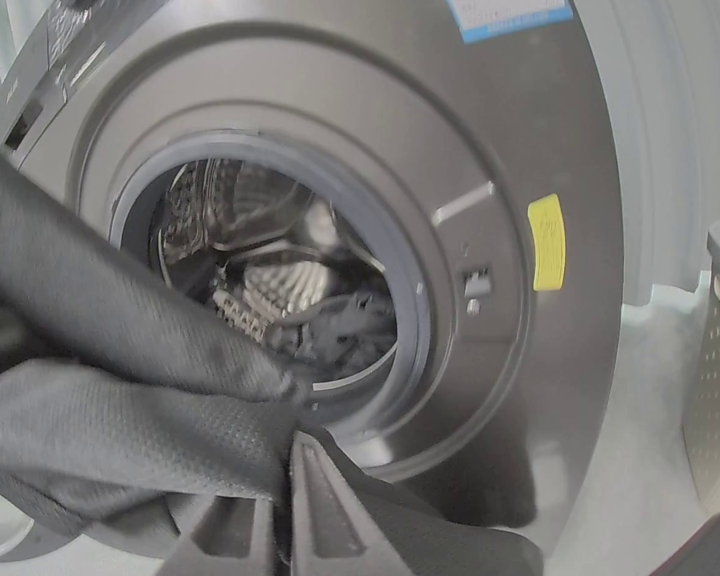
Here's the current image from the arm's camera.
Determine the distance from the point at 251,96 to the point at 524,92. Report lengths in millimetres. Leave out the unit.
164
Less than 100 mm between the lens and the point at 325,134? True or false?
False.
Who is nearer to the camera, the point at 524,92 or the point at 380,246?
point at 524,92
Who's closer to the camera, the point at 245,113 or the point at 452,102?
point at 452,102
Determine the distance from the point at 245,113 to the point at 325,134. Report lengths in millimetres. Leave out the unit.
58
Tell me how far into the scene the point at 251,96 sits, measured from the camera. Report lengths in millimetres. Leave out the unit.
180
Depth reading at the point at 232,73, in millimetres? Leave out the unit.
172
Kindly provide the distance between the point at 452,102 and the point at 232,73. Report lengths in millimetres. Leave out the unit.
140
